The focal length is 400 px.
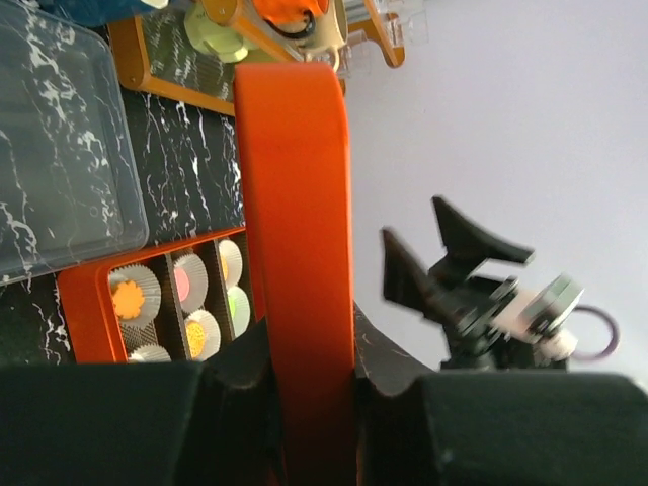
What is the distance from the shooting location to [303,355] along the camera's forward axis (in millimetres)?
77

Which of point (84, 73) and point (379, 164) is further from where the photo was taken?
point (379, 164)

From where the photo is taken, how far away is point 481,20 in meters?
0.833

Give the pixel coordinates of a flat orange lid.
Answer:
(294,203)

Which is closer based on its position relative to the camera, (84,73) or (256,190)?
(256,190)

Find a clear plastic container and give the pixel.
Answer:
(61, 171)

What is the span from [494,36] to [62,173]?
33.44 inches

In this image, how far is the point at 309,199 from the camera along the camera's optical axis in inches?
2.64

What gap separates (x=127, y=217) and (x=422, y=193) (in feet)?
2.211

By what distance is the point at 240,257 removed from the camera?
65.0cm

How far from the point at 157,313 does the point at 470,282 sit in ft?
1.190

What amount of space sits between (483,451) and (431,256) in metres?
0.971

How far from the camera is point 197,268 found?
1.782 feet

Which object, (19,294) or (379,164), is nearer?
(19,294)

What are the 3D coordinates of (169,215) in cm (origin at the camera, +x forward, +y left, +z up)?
(54.4, 21.5, 4.4)

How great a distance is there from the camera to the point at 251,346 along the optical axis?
0.088 metres

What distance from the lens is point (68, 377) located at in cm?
3.3

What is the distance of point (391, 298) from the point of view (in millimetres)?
420

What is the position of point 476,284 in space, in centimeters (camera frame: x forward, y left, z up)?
(42.3, -16.2, -4.0)
